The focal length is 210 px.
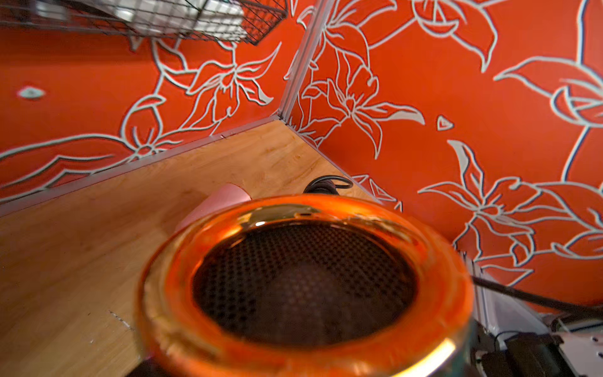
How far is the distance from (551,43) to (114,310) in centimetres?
84.5

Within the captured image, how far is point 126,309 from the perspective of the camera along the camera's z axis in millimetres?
269

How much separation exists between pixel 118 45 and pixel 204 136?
0.832 feet

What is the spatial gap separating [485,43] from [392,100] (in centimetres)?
21.3

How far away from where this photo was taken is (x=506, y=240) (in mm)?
592

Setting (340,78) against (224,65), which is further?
(340,78)

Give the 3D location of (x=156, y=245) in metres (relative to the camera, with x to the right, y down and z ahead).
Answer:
(-0.233, 0.092, 0.329)

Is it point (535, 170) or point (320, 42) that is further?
point (320, 42)

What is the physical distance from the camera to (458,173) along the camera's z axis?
0.59 metres

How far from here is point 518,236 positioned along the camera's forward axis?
572mm

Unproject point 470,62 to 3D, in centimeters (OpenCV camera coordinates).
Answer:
(38.1, -25.7, 48.6)

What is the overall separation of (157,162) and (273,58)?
0.38 meters

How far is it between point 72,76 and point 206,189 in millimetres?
235

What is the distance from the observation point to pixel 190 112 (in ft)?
1.52

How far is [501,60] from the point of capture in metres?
0.46

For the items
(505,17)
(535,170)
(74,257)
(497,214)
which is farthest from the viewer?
(497,214)

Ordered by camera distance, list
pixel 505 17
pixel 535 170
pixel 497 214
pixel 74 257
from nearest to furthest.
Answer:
pixel 74 257 < pixel 505 17 < pixel 535 170 < pixel 497 214

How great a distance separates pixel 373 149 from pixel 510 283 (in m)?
0.55

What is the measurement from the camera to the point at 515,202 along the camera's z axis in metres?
0.55

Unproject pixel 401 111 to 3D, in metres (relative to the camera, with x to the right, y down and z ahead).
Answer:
(0.273, -0.188, 0.597)

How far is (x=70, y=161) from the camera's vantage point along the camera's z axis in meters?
0.33

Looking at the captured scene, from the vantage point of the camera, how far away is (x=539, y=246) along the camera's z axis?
0.56m

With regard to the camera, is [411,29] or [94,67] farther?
[411,29]
